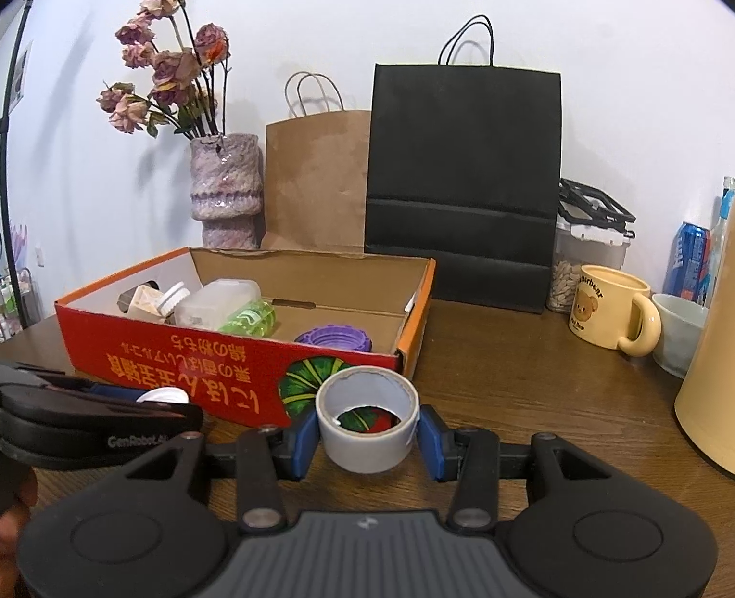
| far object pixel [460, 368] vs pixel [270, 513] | pixel [460, 368] |
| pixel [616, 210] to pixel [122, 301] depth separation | 8.6 cm |
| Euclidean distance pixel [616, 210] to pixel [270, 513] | 54.6 cm |
